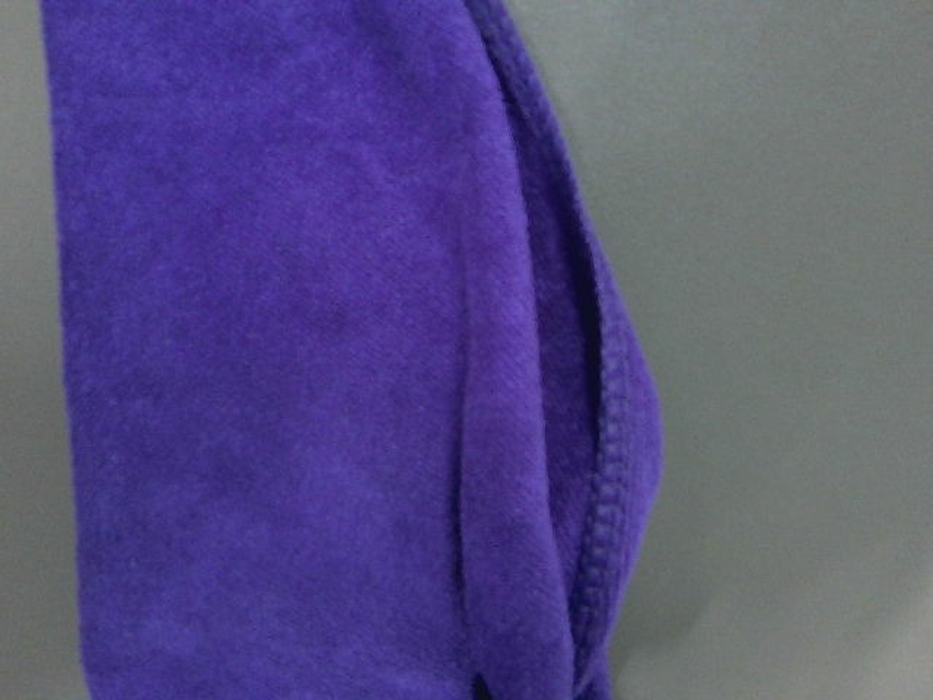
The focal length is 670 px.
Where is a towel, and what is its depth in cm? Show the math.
Pixel: (365, 414)
Opposite edges: (64, 350), (640, 350)
Apparent size = 640 - 64 = 576 px
Actual size ≈ 12.3 cm
Depth = focal length * actual size / apparent size = 670 * 12.3 / 576 = 14.3 cm
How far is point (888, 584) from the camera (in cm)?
15.1
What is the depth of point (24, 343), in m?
0.146
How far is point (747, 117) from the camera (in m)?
0.138
